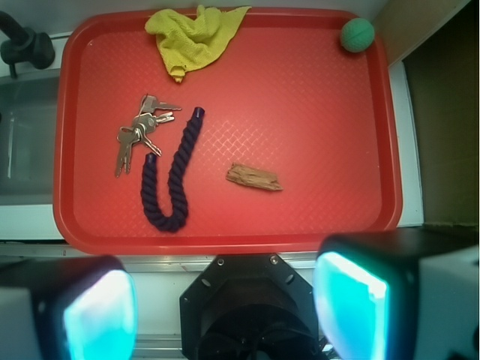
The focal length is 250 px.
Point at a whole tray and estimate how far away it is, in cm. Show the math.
Position in the image: (300, 112)
Endpoints: (56, 136), (394, 126)
Size in the image = sqrt((394 - 56)**2 + (136 - 126)**2) = 338 px
Physical size ~ 39.7 cm
Depth = focal length * physical size / size in the image = 250 * 39.7 / 338 = 29.4 cm
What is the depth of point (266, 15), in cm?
29.3
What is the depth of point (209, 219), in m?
0.280
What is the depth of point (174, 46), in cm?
28.0
